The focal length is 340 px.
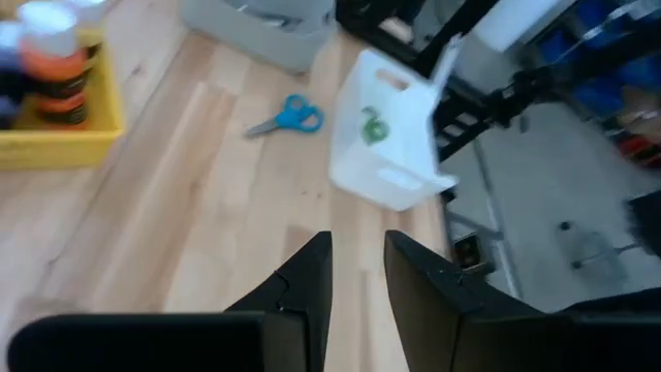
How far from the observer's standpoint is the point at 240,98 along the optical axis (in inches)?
15.83

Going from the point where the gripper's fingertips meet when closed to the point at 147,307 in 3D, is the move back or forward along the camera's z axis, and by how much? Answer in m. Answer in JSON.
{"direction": "forward", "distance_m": 0.135}

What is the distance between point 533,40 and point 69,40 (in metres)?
5.282

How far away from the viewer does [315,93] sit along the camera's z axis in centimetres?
48.6

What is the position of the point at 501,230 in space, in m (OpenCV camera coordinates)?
(1.136, 0.280, 2.241)

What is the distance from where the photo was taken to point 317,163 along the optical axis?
1.358 ft

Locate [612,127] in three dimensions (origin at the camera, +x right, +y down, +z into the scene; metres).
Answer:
(3.874, -0.852, 4.569)

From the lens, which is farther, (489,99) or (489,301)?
(489,99)

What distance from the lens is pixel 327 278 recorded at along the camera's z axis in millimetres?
80

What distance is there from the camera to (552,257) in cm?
240.6

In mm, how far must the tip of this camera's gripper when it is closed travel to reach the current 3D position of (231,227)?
227

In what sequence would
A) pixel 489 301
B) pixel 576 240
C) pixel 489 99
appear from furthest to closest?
1. pixel 576 240
2. pixel 489 99
3. pixel 489 301

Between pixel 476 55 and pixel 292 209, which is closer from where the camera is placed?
pixel 292 209

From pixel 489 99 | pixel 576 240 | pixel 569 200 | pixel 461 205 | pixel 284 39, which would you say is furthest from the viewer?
pixel 569 200

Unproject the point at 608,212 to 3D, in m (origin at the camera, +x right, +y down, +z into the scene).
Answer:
(2.884, 0.241, 3.453)

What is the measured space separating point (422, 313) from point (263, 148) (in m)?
0.332

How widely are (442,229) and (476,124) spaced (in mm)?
411

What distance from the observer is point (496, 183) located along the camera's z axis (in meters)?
2.534

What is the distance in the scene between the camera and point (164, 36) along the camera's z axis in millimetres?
390

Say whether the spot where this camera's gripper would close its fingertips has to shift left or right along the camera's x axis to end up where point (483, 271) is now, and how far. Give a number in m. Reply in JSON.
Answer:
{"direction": "right", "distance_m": 0.173}

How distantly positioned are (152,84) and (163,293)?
0.721ft

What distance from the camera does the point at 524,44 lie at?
14.485 ft

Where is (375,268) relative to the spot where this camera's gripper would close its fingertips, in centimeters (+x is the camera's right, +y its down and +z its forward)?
(3.8, 6.9, 26.6)

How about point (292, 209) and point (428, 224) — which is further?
point (428, 224)

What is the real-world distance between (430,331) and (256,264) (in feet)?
0.835

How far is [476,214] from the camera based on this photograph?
2185 millimetres

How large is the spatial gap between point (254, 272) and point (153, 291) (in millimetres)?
82
